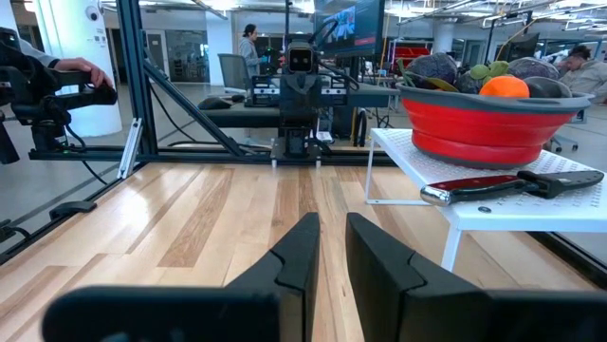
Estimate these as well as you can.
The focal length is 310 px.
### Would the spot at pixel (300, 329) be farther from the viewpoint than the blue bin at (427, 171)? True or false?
can't see any blue bin

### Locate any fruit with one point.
(503, 84)

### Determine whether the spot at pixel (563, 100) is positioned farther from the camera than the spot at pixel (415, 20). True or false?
false

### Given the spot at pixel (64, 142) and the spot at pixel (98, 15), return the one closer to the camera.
the spot at pixel (64, 142)

